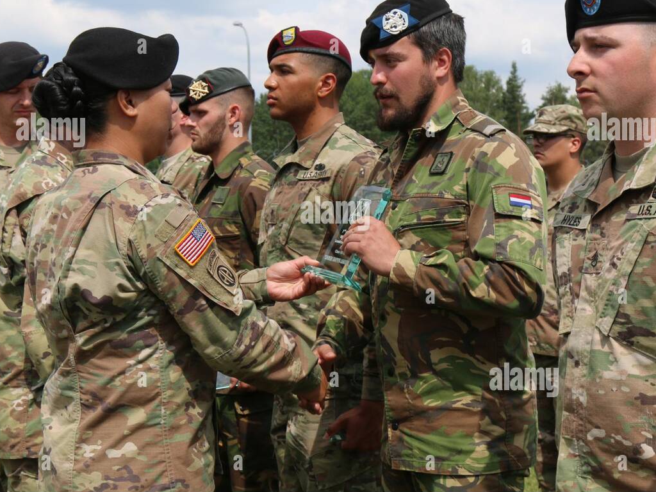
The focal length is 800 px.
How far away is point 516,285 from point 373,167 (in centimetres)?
119

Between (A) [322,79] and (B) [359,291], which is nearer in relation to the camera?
(B) [359,291]

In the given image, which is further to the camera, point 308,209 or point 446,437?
point 308,209

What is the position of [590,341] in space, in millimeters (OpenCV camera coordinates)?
(915, 333, 2782)

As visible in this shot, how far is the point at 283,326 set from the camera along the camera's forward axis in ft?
15.8

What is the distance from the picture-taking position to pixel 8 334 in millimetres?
4400

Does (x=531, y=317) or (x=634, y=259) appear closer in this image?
(x=634, y=259)

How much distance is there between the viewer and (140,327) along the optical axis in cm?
285

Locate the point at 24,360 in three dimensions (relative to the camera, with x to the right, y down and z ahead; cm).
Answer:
(-167, 63, 442)

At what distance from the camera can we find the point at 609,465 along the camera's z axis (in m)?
2.71

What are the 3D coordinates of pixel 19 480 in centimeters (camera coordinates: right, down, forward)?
(-170, 129, 444)

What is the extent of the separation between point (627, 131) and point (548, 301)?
299 cm

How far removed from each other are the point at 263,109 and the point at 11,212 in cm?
6259

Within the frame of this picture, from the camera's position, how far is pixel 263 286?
3957 millimetres

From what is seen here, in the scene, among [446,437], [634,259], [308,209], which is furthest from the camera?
[308,209]

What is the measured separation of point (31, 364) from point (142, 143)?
75.4 inches

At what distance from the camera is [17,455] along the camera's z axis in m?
4.36

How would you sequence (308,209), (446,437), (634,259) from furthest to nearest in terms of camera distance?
(308,209)
(446,437)
(634,259)

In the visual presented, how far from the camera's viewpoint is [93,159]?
3.01 m

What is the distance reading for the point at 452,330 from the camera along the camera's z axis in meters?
3.28

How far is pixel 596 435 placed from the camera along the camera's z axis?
2.74 m

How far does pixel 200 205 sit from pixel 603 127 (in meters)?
3.75

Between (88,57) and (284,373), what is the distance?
1407 mm
